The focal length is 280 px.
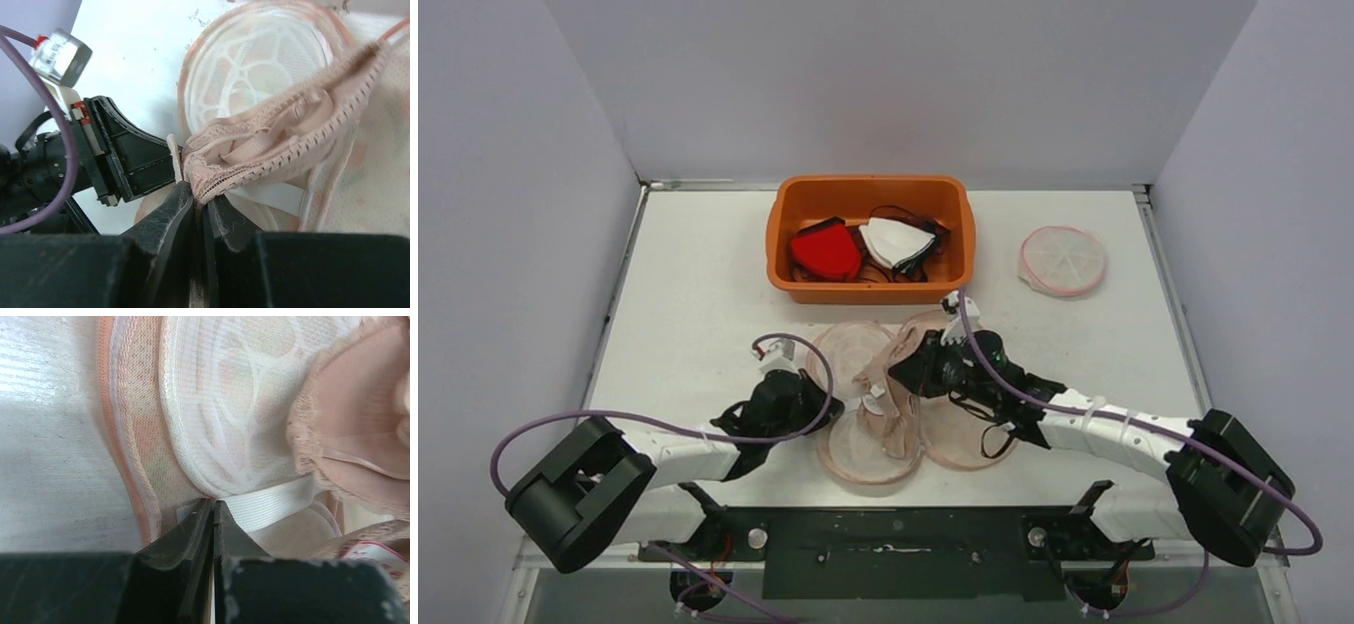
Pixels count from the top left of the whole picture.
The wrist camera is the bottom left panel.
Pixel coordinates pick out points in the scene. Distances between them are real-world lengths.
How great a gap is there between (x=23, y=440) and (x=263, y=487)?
0.123 meters

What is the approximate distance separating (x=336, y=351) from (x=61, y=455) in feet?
0.527

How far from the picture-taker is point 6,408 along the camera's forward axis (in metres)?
0.098

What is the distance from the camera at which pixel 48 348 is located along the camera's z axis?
4.03 inches

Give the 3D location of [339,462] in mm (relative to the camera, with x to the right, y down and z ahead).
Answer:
(74, -4, 149)

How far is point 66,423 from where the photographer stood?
109mm

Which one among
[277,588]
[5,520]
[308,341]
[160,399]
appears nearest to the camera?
[277,588]

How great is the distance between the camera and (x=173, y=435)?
13.3cm

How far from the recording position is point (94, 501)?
0.119 metres

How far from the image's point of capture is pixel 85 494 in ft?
0.383

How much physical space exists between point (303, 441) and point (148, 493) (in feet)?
0.287

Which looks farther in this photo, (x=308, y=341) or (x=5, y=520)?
(x=308, y=341)

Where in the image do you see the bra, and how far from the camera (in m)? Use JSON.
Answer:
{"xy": [362, 432], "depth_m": 0.155}

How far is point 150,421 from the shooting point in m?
0.127

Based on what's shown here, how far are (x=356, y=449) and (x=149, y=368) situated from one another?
118 millimetres

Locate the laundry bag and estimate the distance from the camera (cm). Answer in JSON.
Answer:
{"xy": [138, 444], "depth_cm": 12.5}

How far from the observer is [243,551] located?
0.256 feet

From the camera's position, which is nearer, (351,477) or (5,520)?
(5,520)

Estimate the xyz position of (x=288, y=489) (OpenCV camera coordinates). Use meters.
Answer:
(0.053, 0.012, 0.171)
